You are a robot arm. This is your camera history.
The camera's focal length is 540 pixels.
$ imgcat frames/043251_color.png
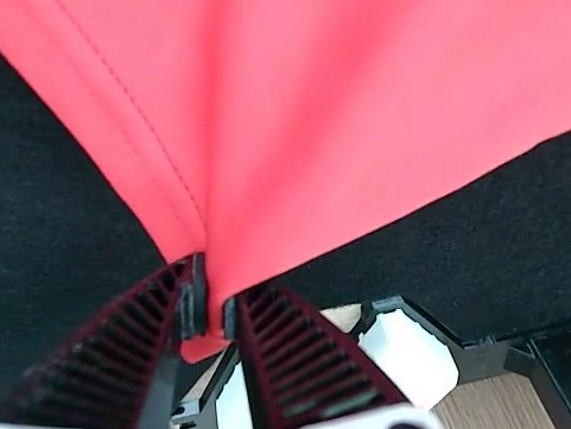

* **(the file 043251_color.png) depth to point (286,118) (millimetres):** 136
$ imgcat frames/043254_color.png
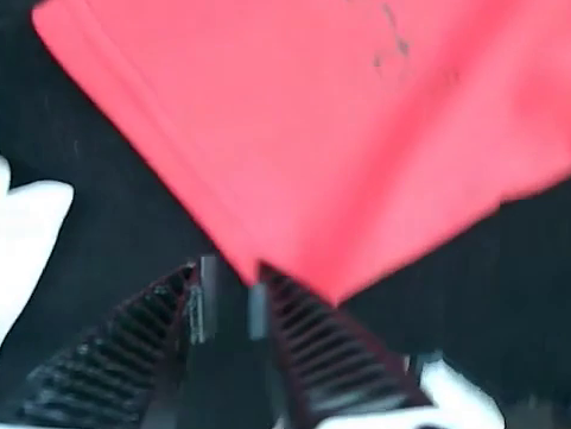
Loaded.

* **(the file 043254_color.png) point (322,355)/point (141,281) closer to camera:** point (322,355)
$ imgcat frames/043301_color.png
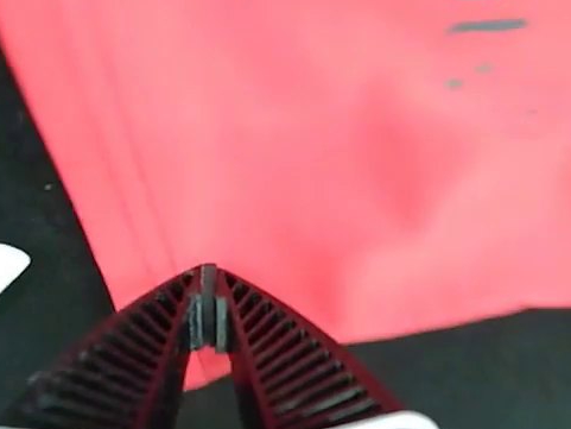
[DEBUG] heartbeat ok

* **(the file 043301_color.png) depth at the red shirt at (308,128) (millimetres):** 150
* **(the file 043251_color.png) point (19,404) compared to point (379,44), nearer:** point (19,404)
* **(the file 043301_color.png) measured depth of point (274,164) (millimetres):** 152
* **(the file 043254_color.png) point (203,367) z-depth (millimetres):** 237
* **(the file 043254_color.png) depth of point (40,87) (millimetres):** 189
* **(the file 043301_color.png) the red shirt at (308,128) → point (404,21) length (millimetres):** 38
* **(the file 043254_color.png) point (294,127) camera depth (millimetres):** 189
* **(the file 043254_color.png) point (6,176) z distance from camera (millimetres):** 190
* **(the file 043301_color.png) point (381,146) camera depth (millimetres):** 157
